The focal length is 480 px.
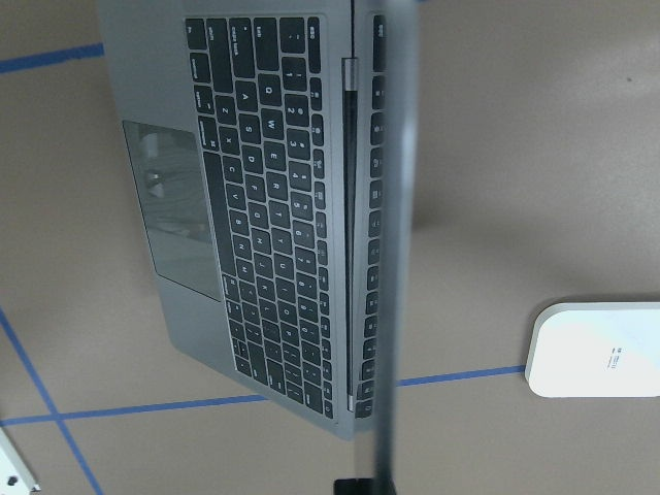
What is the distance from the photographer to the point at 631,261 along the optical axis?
48.2cm

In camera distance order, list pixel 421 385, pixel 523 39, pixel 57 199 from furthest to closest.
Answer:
pixel 421 385
pixel 57 199
pixel 523 39

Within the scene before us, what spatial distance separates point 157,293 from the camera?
20.46 inches

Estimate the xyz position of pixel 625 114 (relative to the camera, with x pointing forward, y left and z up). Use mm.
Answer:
(416, -258, 117)

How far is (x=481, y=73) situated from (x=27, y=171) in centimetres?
42.9

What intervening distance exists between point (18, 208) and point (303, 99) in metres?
0.36

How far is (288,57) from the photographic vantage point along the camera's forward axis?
26.6cm

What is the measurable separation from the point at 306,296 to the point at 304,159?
0.10 metres

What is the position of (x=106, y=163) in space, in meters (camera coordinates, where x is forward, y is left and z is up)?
(0.453, 0.211, 0.081)

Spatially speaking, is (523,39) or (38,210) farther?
(38,210)

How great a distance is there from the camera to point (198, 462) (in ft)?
2.11

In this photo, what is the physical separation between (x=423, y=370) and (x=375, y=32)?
1.326ft

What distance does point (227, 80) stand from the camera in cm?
29.5

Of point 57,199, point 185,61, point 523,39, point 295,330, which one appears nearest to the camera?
point 185,61

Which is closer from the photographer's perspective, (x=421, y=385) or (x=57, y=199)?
(x=57, y=199)

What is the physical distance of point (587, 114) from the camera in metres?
0.42

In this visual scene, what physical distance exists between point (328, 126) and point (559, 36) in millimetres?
245

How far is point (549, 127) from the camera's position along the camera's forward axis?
0.42m

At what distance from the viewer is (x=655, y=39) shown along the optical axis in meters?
0.39

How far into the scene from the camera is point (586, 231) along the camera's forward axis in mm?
468

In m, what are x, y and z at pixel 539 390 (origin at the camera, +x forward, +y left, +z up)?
(0.547, -0.240, -0.161)

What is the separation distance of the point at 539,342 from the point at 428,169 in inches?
9.22

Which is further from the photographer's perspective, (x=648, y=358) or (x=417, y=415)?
(x=417, y=415)
